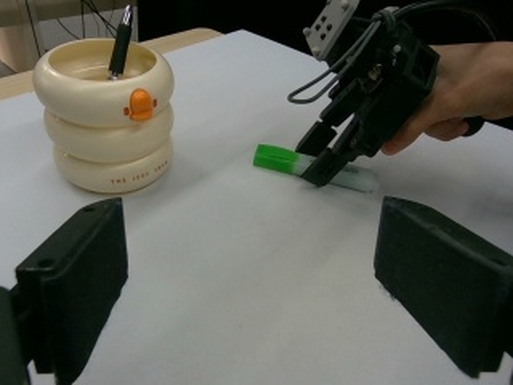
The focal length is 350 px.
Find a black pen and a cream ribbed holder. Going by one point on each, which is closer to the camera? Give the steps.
Black pen: pixel (117, 66), depth: about 27.6 cm
Cream ribbed holder: pixel (108, 116), depth: about 23.7 cm
Depths: 23.7 < 27.6
Answer: cream ribbed holder
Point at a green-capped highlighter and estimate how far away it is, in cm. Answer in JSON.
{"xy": [274, 158], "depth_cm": 33.2}
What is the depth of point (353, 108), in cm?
31.1
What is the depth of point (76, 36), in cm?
201.7
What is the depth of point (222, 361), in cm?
20.2
